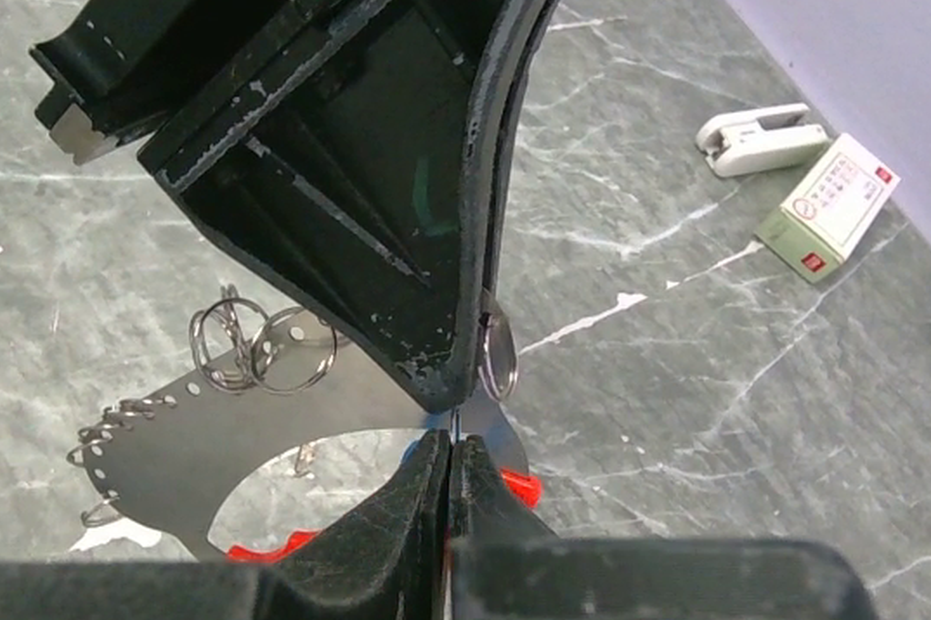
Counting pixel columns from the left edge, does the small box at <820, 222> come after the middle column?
yes
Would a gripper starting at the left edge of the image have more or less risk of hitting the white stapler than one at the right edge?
less
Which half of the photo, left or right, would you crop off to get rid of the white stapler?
right
